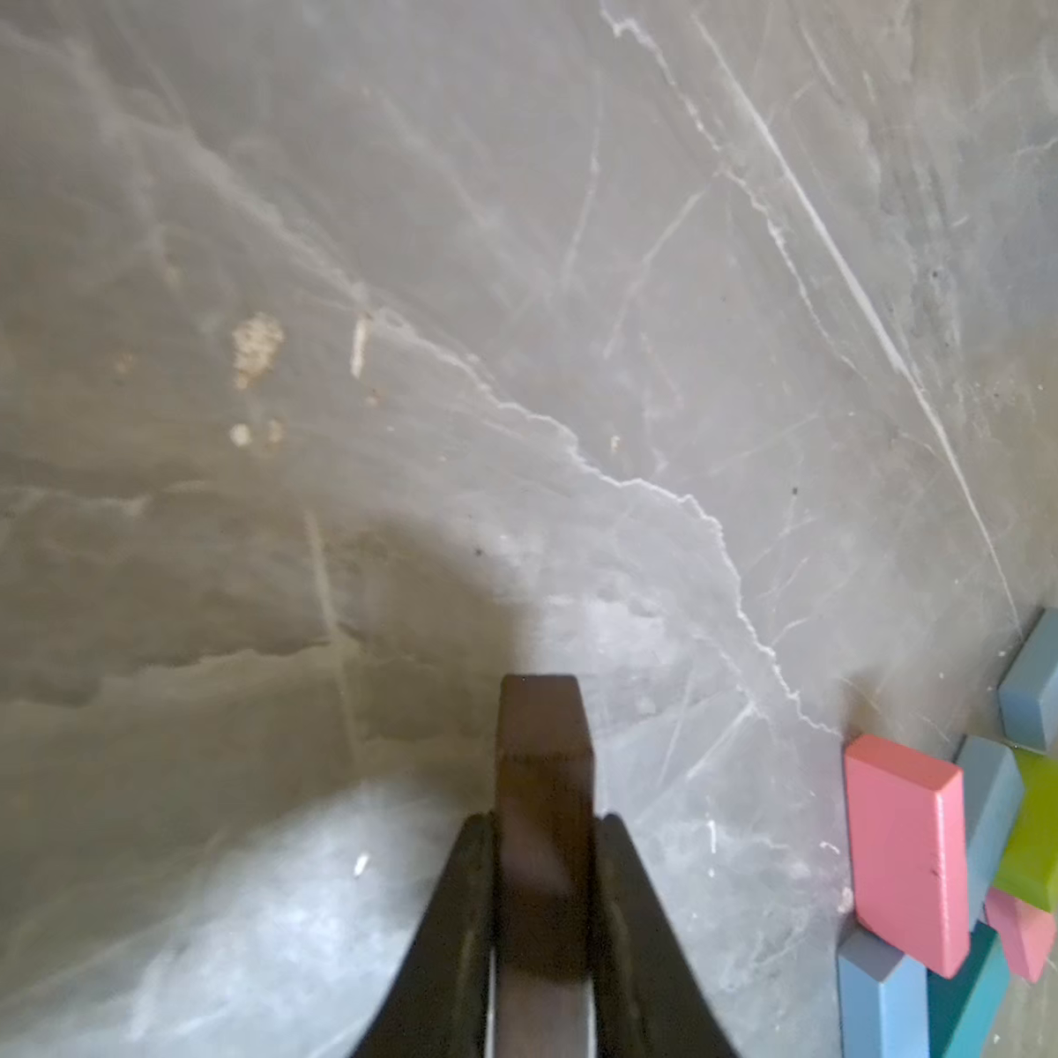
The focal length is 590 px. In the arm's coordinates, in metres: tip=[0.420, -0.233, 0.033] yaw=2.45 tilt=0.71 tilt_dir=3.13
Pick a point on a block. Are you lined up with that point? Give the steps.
Block: pixel (541, 761)
Spot straight below the gripper: (533, 846)
Error right in the picture: about -0.006 m
Error up in the picture: about 0.018 m
Picture right, in the arm's axes = (cos(yaw), sin(yaw)) = (cos(2.45), sin(2.45)) = (-0.770, 0.638)
Picture up, in the arm's axes = (-sin(yaw), cos(yaw)) = (-0.638, -0.770)
Move = error right * picture right + error up * picture up = -0.006 * (-0.770, 0.638) + 0.018 * (-0.638, -0.770) = (-0.007, -0.018) m
Goal = tip + move = (0.420, -0.233) + (-0.007, -0.018) = (0.413, -0.251) m
Length of the move = sqrt((-0.007)^2 + (-0.018)^2) = 0.019 m
Lined up (within 0.02 m)? 0.019 < 0.02, so yes
